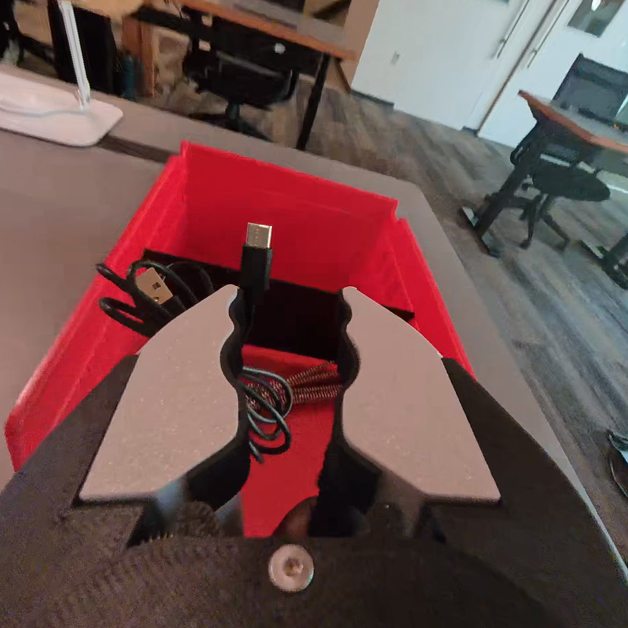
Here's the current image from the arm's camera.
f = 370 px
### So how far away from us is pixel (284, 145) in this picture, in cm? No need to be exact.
Around 263 cm.

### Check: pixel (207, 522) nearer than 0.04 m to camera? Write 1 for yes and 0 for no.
0

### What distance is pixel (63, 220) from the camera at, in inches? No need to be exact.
Around 14 in.

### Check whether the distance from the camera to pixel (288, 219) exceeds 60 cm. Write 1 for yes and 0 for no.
0

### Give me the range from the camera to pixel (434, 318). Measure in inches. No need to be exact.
Around 10 in.

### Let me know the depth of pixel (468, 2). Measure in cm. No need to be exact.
Around 380 cm.

